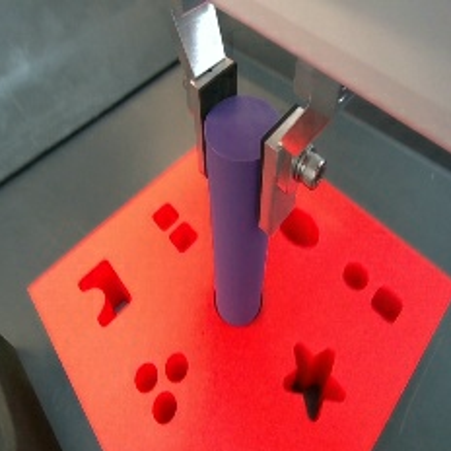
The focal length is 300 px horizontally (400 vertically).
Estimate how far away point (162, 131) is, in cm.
40.7
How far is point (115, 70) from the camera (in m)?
0.438
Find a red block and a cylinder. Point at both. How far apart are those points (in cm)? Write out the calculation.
Red block: pixel (179, 399), depth ~ 19.1 cm
Cylinder: pixel (236, 129), depth ~ 12.4 cm
Gap across the image ~ 11.3 cm
Depth gap = 19.1 - 12.4 = 6.7 cm
Straight-line distance = sqrt(gap across the image**2 + depth gap**2) = sqrt(11.3**2 + 6.7**2) = 13.1 cm
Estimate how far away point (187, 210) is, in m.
0.265
